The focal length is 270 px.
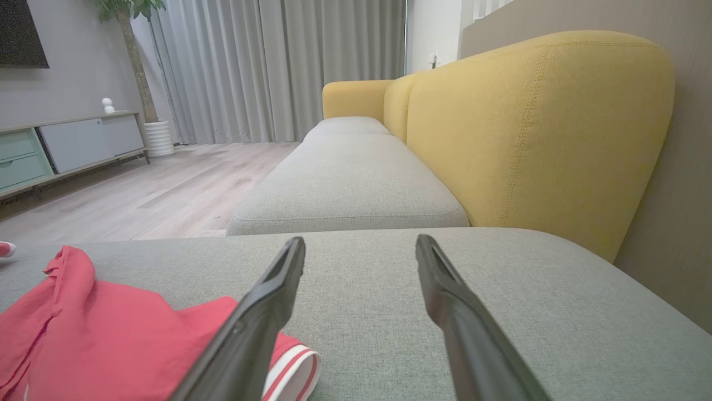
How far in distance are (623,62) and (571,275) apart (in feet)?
1.296

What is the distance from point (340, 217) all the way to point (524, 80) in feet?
1.405

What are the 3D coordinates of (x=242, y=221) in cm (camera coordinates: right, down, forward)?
(-24.7, -0.4, 59.5)

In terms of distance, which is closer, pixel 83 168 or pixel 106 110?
pixel 83 168

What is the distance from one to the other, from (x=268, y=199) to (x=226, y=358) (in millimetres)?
612

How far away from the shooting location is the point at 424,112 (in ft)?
3.722

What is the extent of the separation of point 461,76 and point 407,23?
113.63 inches

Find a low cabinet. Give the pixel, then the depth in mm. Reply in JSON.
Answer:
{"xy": [67, 145], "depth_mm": 1870}

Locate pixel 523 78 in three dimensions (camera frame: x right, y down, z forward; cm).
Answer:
(30.3, -26.2, 48.8)

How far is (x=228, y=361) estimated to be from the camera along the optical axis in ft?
0.198

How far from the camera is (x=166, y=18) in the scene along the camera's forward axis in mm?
3118

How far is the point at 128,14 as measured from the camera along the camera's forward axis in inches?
100.30

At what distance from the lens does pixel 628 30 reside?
1.815 ft

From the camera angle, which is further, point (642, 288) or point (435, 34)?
point (435, 34)

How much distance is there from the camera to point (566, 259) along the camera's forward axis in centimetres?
35.4

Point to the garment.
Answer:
(110, 335)

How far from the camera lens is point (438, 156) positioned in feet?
3.023

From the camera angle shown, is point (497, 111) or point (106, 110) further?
point (106, 110)

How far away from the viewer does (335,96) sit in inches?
105.28
